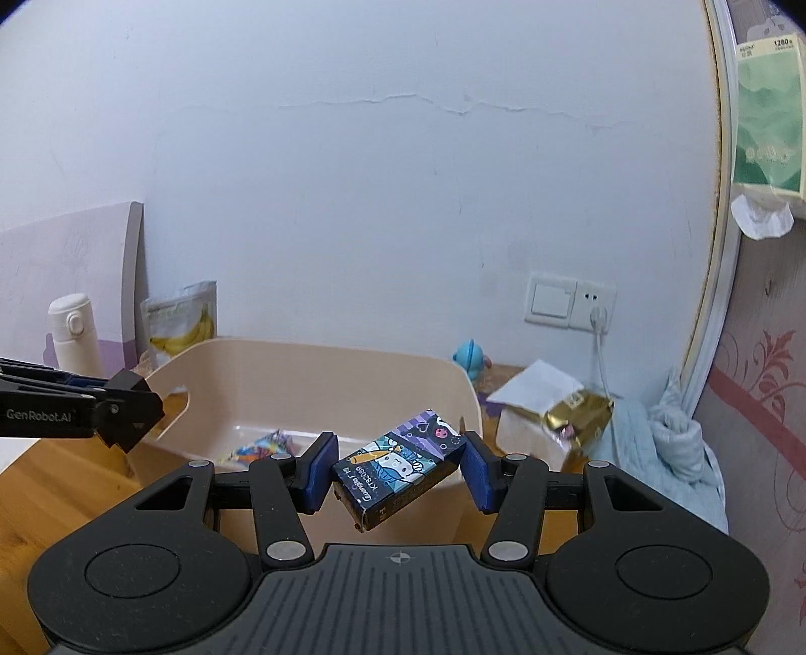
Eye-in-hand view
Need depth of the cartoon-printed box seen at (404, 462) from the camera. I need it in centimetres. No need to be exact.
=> 13
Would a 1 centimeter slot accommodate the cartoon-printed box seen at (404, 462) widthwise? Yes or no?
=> No
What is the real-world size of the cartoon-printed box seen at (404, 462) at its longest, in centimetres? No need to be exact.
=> 5
